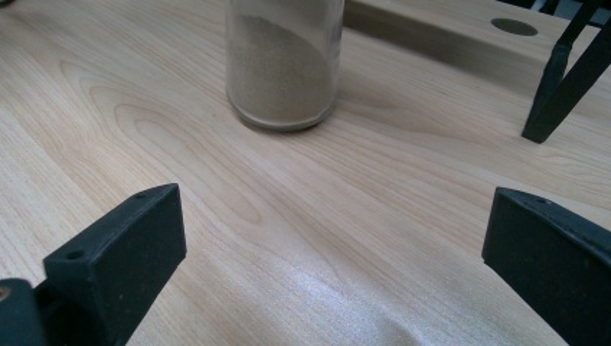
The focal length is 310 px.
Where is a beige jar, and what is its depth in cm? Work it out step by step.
Location: (284, 65)
Edges: (226, 65), (337, 65)
Span in the image = 337 - 226 = 111 px
Physical span ~ 6.1 cm
Depth = focal length * physical span / span in the image = 310 * 6.1 / 111 = 17.0 cm
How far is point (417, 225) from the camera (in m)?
0.14
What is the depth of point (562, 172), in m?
0.17
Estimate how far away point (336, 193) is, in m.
0.15
